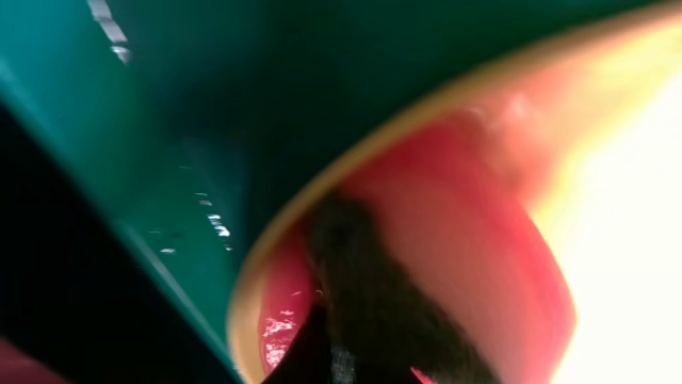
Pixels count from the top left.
**Question:** What is the depth value of the point at 334,294 (metres)? Return JSON.
**Answer:** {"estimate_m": 0.081}

**Question:** Tell me how far into the scene the point at 296,357 sits, measured from the camera. Use metres. Return JSON.
**Answer:** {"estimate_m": 0.062}

**Question:** What is the distance between the camera and the point at 351,324 (metres)? Return JSON.
**Answer:** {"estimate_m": 0.074}

**Question:** How far into the scene is the point at 312,341, counting from the camera (metres)? Return JSON.
**Answer:** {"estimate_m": 0.068}

